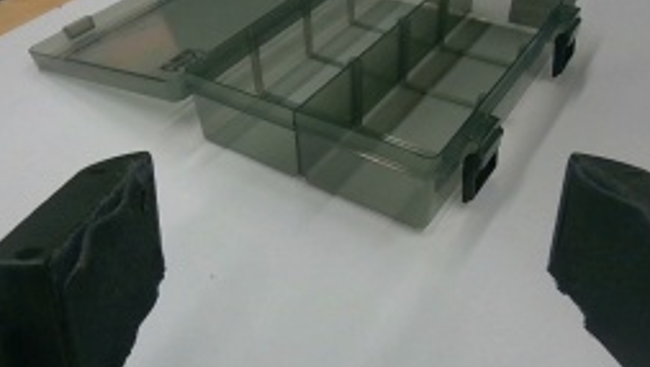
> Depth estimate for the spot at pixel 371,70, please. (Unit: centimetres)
28.6 centimetres
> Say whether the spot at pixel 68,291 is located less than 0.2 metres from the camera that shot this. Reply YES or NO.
YES
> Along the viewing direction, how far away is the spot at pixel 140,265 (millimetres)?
94 millimetres
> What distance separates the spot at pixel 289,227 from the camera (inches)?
9.5 inches
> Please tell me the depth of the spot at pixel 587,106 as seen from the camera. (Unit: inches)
11.9 inches
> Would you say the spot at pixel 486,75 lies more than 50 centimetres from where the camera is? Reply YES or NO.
NO
